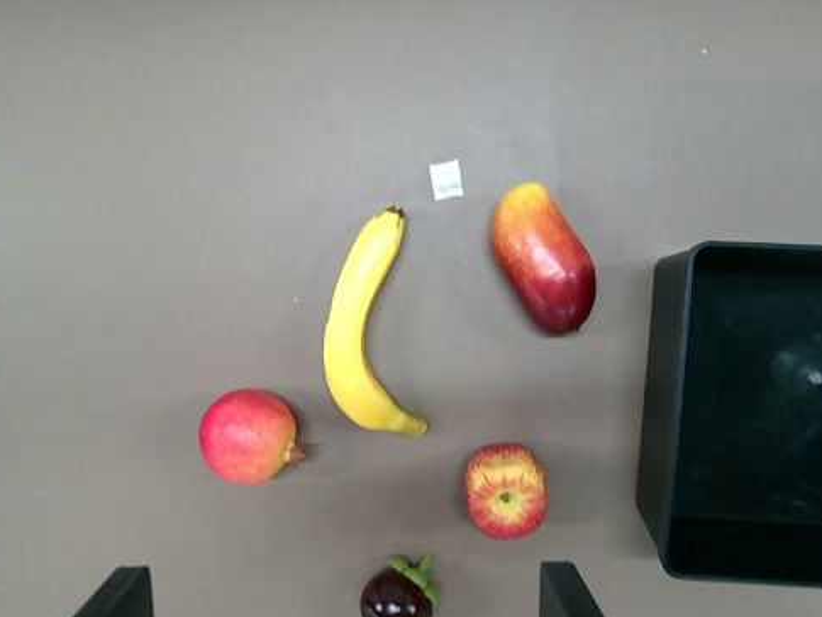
Sweeping sideways from the photo's centre, which direction gets you to the edge without ever passing the red-yellow fruit @ x=543, y=256, right or left?
Left
If a spotlight sweeping sideways lit the apple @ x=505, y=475 first and then the banana, which way was it moving, right or left?
Left
If someone looked at this image through the back of the sheet, on which side of the red-yellow fruit @ x=543, y=256 would they see the banana, left or right?
Right
